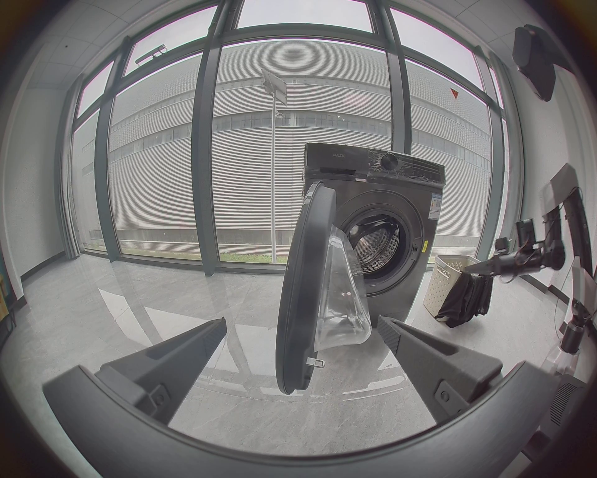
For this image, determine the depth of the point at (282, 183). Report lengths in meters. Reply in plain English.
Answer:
About 1.142 m.
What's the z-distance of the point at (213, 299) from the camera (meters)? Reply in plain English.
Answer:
That's 0.941 m.
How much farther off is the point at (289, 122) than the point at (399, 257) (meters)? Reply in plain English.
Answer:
My estimate is 0.367 m.
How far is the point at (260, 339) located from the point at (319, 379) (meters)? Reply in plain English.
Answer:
I'd say 0.330 m.
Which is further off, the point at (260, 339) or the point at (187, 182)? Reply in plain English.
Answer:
The point at (187, 182) is further.
